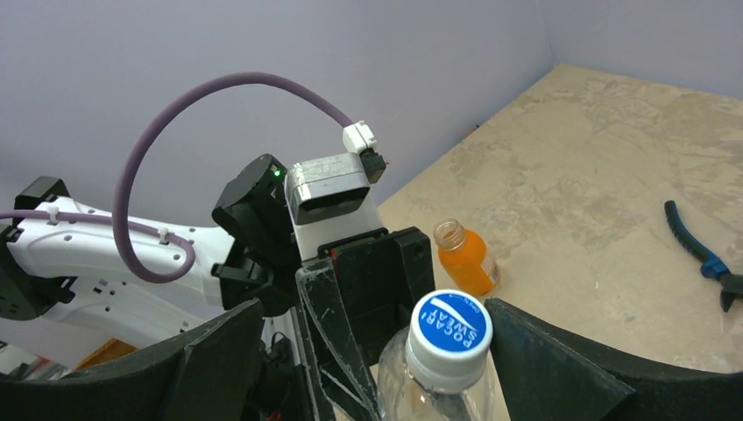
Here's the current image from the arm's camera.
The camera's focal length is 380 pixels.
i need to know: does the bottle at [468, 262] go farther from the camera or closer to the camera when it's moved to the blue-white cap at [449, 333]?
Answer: closer
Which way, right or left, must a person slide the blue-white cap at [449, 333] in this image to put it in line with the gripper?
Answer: left
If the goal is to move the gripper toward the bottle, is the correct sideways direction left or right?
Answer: right
